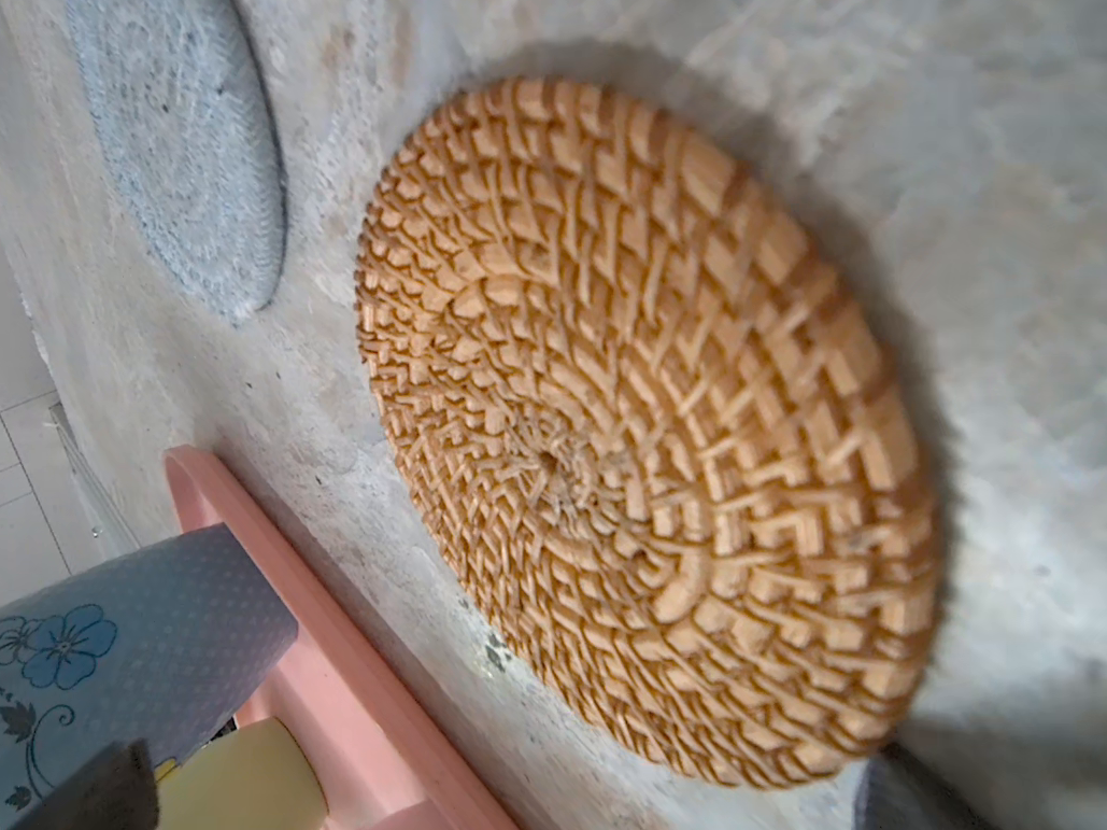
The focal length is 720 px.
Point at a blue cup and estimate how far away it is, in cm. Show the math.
Position in the image: (140, 649)
Edge pixels: (77, 575), (159, 762)
Span in pixels = √((159 − 77)² + (762 − 575)²) = 204 px
Physical span ≈ 6.6 cm
Distance from the camera = focal length × physical span ÷ span in pixels = 720 × 6.6 ÷ 204 = 23.3 cm
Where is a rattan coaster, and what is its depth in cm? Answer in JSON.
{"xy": [635, 384], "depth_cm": 9.6}
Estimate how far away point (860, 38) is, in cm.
6.5
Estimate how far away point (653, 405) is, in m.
0.095
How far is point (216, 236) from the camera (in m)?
0.187
